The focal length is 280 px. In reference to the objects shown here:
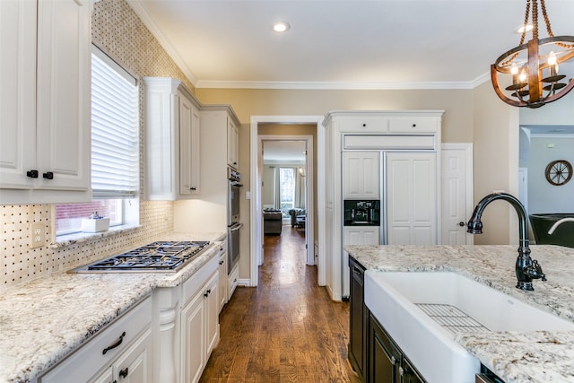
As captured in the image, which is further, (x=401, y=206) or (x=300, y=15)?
(x=401, y=206)

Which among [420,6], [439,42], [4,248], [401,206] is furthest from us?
[401,206]

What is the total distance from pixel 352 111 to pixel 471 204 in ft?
7.11

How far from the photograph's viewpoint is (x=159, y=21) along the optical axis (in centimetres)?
248

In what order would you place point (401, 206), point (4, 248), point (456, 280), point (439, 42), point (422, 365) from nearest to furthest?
point (422, 365) < point (4, 248) < point (456, 280) < point (439, 42) < point (401, 206)

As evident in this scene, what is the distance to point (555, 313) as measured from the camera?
0.98 m

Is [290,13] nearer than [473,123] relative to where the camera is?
Yes

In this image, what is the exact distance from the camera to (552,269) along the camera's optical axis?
1.45 metres

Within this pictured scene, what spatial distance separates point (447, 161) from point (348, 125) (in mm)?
1632

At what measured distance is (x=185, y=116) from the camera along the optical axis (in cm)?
259

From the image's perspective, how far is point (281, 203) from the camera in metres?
12.3

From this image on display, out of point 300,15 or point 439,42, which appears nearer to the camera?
point 300,15

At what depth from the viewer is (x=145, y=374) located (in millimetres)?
1289

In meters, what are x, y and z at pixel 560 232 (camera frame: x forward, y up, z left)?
(4.25, -0.63, -4.16)

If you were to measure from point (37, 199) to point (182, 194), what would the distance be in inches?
60.8

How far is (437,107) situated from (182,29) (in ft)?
11.1

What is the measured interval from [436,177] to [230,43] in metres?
2.84

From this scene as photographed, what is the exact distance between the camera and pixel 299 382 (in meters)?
1.96

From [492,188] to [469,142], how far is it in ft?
2.51

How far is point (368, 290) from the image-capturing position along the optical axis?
159cm

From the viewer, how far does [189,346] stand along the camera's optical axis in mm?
1650

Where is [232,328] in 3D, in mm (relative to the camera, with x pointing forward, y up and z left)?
(2717, -1337, 529)

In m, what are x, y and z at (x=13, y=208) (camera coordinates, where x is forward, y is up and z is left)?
(1.21, -0.07, 1.18)
